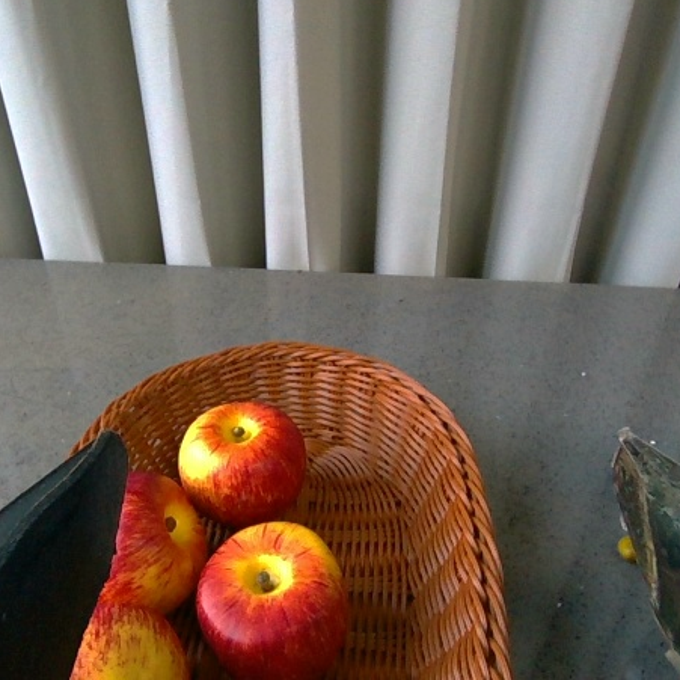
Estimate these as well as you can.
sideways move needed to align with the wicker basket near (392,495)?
0.045 metres to the right

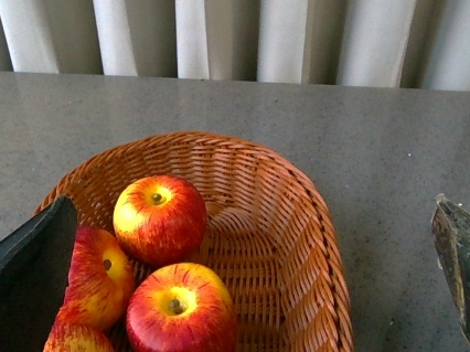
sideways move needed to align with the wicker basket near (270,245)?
0.045 metres to the right

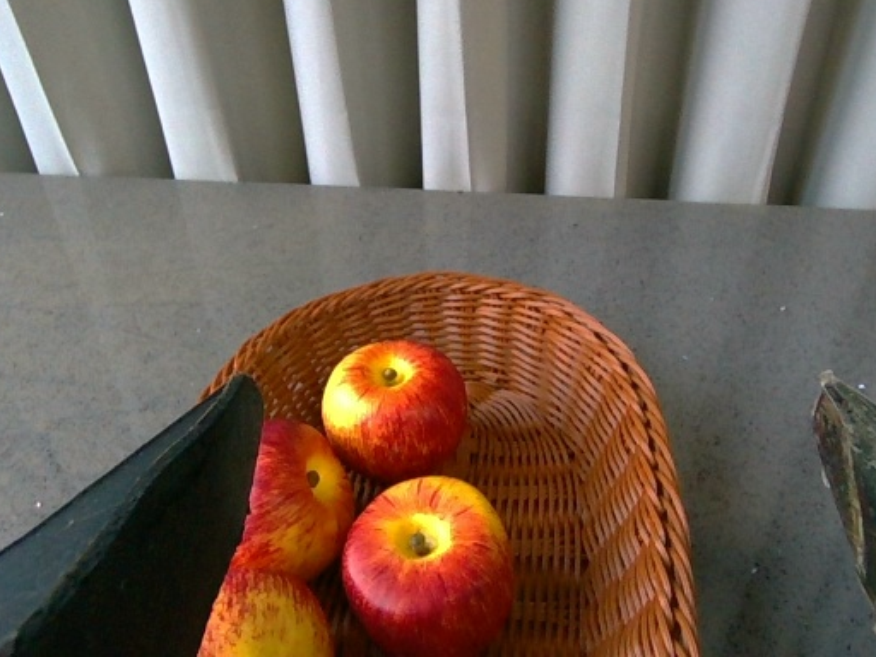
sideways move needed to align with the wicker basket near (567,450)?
0.047 metres to the right

